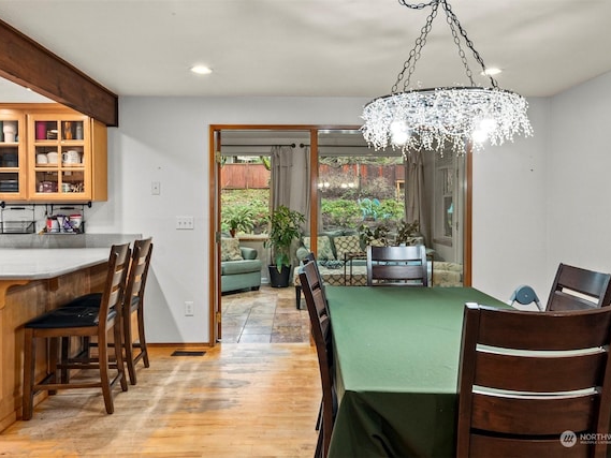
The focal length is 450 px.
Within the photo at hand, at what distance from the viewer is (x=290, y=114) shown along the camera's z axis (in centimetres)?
403

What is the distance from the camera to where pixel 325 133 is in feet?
13.8

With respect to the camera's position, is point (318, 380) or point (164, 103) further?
point (164, 103)

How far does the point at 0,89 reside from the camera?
3.37 m

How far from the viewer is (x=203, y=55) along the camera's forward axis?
2.91 m

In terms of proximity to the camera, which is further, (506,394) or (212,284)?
(212,284)

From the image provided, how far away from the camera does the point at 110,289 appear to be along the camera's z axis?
2.62 m

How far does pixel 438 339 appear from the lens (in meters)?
1.77

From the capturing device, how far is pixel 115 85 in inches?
141

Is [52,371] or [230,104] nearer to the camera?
[52,371]

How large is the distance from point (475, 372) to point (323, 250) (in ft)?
12.4

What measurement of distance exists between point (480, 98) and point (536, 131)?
2382mm

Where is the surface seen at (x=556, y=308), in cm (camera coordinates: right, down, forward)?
(118, 37, 216)

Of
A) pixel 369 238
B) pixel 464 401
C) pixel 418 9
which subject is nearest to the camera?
pixel 464 401

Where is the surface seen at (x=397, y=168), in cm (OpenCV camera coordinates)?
(107, -70, 529)

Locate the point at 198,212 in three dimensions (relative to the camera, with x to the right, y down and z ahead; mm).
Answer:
(-952, -143, 3993)

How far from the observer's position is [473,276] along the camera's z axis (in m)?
4.11

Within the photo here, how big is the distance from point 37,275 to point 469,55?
287 centimetres

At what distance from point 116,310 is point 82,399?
596mm

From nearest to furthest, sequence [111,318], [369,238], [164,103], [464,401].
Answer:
[464,401] → [111,318] → [164,103] → [369,238]

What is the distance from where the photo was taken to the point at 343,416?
4.13 ft

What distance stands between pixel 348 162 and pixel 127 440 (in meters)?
3.89

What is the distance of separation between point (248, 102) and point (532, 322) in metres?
3.37
